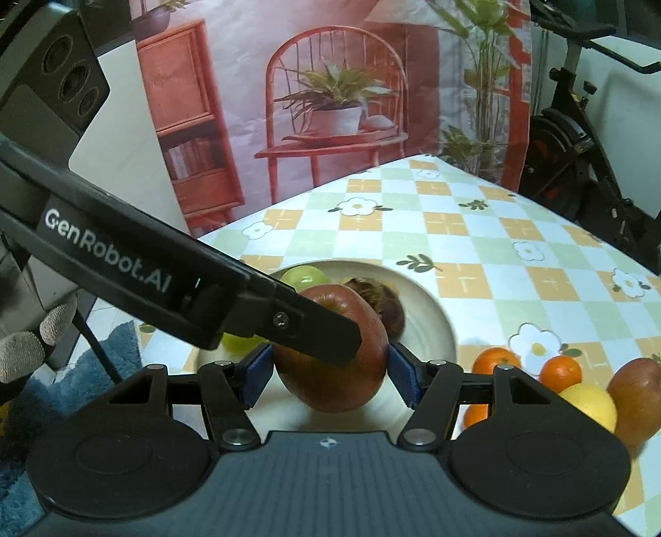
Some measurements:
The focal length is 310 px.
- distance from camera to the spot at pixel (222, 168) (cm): 80
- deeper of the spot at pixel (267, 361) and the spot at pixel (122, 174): spot at pixel (122, 174)
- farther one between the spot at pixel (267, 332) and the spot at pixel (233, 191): spot at pixel (233, 191)
